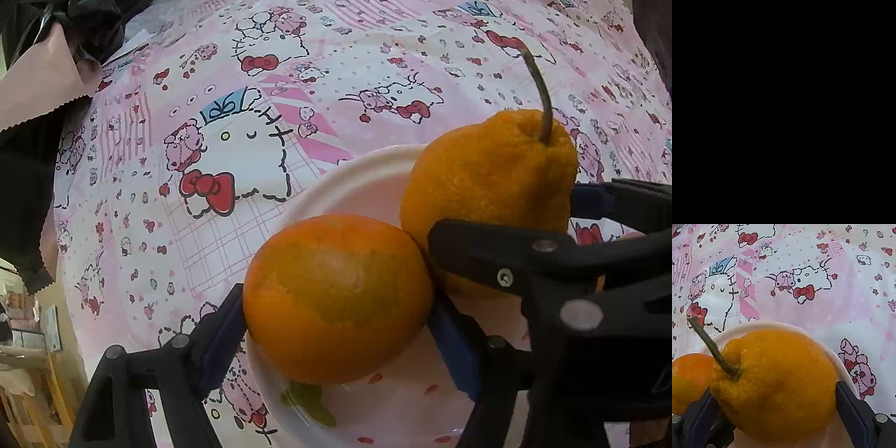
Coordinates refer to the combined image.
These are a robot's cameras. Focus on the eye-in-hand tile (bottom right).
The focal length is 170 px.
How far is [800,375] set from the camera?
0.09m

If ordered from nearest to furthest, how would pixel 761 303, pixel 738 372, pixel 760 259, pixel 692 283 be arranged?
pixel 738 372 < pixel 761 303 < pixel 760 259 < pixel 692 283

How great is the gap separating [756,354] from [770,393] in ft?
0.07

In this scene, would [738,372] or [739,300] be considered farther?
[739,300]

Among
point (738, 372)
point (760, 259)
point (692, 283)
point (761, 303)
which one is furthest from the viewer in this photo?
point (692, 283)

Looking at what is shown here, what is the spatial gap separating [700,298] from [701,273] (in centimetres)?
6.1

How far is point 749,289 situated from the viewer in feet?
0.69

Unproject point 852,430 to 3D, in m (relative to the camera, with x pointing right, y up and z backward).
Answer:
(0.038, -0.052, -0.079)

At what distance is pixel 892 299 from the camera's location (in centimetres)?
13.9

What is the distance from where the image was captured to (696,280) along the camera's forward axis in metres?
0.27

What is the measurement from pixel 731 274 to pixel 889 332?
21.7 centimetres

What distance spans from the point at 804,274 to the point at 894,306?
0.10 m

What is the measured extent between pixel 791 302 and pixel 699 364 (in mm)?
108

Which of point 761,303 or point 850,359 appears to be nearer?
point 850,359

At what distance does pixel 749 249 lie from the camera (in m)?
0.24

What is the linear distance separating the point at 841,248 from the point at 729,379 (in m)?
0.18

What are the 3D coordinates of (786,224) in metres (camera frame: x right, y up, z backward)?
(0.005, 0.174, -0.228)

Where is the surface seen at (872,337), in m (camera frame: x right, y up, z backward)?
(0.078, -0.001, -0.137)

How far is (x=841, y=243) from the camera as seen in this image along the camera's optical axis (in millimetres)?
178

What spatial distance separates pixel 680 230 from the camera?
1.231ft

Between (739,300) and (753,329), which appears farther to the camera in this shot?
(739,300)

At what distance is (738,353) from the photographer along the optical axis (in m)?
0.09

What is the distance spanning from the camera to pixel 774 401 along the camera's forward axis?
86 millimetres
